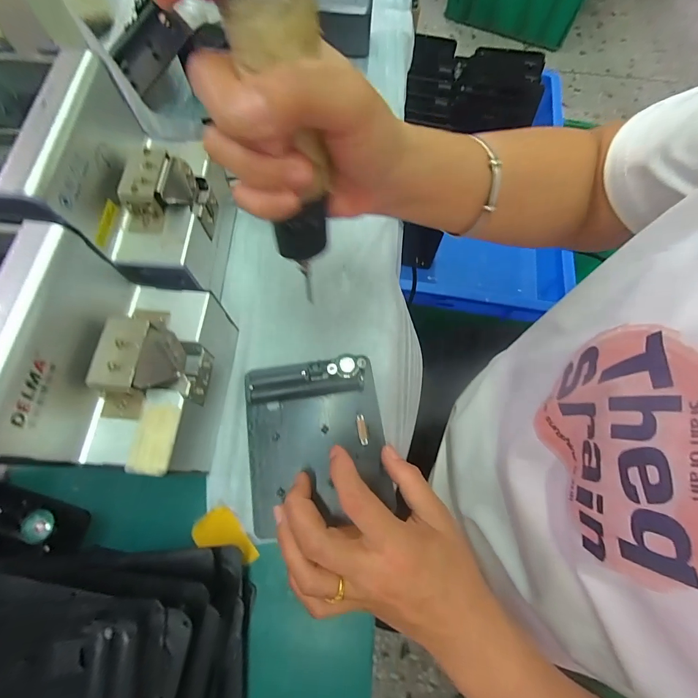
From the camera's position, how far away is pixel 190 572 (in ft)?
0.725

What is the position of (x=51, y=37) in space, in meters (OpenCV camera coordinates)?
(-0.243, -0.254, 0.288)

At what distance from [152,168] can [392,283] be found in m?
0.216

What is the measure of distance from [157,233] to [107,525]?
0.228 metres

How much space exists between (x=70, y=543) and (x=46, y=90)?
12.10 inches

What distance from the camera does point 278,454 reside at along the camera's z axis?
0.952 ft

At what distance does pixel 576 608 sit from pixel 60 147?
0.479 m

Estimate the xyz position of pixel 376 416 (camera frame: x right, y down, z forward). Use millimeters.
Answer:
(25, 59, 313)

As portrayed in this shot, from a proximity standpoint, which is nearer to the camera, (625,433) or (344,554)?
(625,433)

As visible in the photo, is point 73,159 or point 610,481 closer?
point 610,481

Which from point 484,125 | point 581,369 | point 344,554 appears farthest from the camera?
point 484,125

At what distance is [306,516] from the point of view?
0.219 meters

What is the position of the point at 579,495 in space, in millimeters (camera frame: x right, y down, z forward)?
(151, 96, 231)

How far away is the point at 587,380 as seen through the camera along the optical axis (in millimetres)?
221

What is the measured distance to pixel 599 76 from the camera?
4.993ft

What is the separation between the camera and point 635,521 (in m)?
0.180

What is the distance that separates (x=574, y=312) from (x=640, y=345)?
0.312 feet

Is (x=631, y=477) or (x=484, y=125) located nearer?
(x=631, y=477)

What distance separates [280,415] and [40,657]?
183 mm

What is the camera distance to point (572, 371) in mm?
246

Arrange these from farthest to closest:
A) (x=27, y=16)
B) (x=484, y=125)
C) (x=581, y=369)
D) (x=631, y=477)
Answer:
(x=484, y=125) > (x=27, y=16) > (x=581, y=369) > (x=631, y=477)

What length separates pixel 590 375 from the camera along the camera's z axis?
0.728 ft

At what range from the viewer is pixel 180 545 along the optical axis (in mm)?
271
